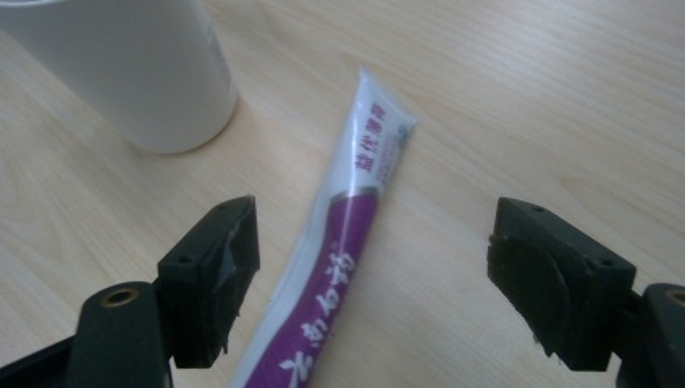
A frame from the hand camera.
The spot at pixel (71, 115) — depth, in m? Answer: ~0.224 meters
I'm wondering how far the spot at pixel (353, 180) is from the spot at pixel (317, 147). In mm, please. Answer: ~54 millimeters
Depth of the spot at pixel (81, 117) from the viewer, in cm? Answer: ~22.3 centimeters
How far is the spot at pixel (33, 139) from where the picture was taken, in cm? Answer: ~21.9 centimeters
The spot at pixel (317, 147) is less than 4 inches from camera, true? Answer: no
